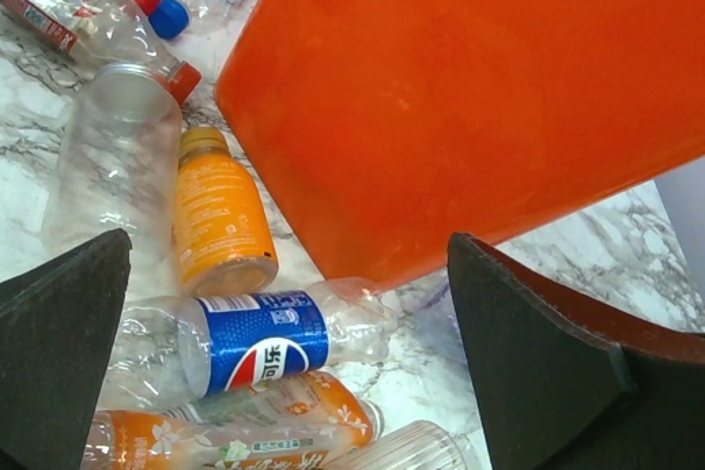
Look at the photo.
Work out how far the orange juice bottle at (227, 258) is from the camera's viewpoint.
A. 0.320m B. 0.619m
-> A. 0.320m
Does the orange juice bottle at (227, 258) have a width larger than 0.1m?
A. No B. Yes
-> A. No
